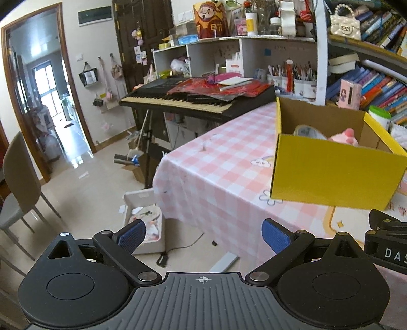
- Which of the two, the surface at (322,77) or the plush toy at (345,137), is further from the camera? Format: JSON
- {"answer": "surface at (322,77)"}
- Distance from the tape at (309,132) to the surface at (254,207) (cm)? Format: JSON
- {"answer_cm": 17.4}
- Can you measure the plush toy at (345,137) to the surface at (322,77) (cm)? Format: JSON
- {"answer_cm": 41.0}
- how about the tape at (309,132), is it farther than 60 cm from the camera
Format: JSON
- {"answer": false}
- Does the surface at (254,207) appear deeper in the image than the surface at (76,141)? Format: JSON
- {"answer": false}
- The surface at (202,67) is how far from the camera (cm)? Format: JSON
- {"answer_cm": 111.2}
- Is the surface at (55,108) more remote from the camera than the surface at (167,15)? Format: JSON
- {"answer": true}
